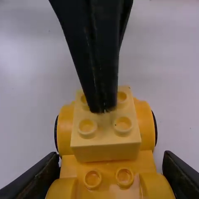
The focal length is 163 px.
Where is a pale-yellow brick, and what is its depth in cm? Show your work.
Location: (108, 152)
Edges: (72, 125), (137, 122)
Size in the image = sqrt((137 - 72)**2 + (125 - 122)**2) = 65 px
Actual size ~ 3.2 cm
Distance = focal length * actual size / size in the image = 163 * 3.2 / 65 = 8.0 cm
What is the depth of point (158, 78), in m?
0.162
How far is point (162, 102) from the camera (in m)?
0.142
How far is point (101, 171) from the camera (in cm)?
8.3
